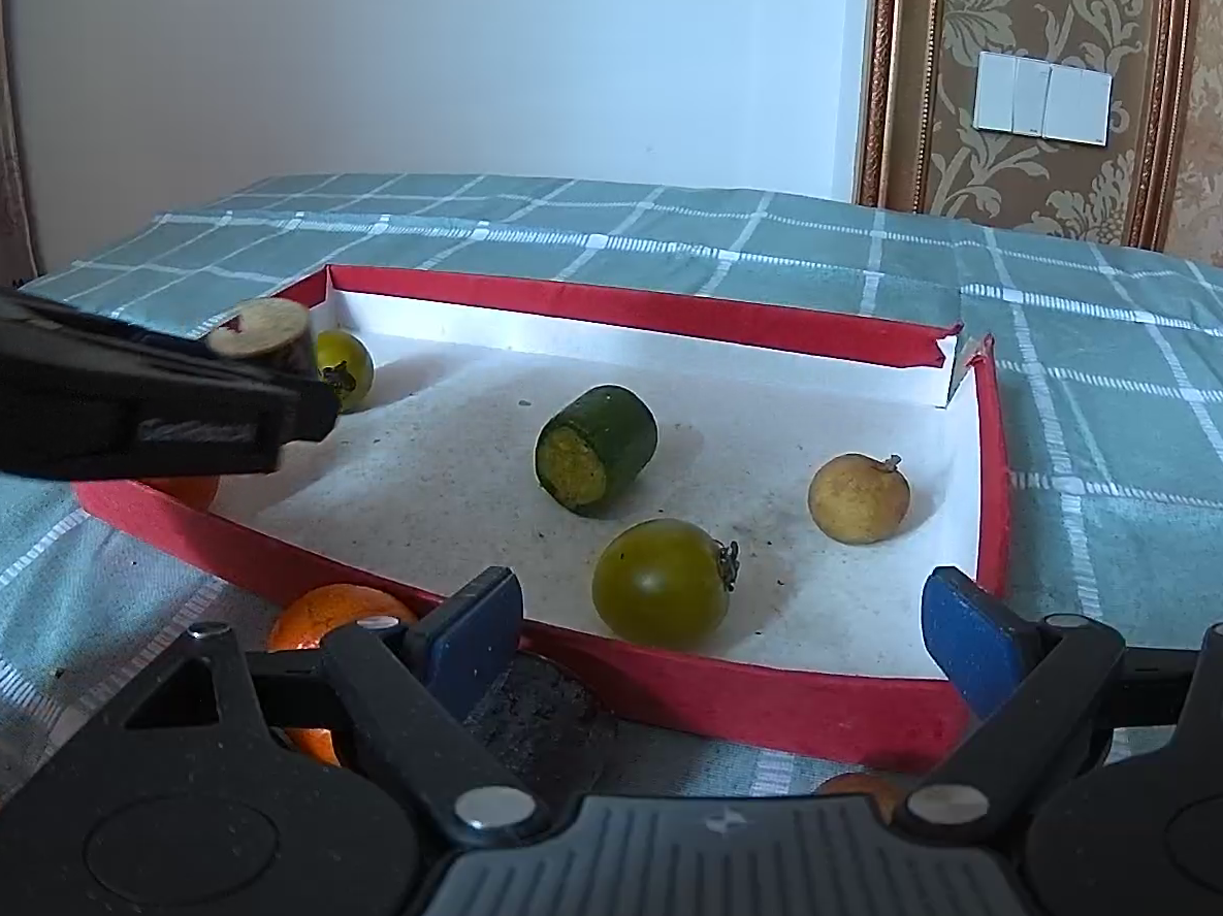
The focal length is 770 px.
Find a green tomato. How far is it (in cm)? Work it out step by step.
Position in the image: (665, 576)
Opposite edges: (595, 567), (728, 598)
Apparent size = sqrt((728 - 595)^2 + (598 - 567)^2) = 137 px
True size: about 3.4 cm
Distance = focal length * true size / apparent size = 770 * 3.4 / 137 = 19.1 cm
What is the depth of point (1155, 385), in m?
0.35
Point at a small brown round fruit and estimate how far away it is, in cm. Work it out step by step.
Position in the image: (860, 497)
Opposite edges: (808, 498), (909, 498)
Apparent size = 909 - 808 = 101 px
True size: about 3.0 cm
Distance = focal length * true size / apparent size = 770 * 3.0 / 101 = 22.9 cm
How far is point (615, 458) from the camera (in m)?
0.24
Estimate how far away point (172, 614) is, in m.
0.18
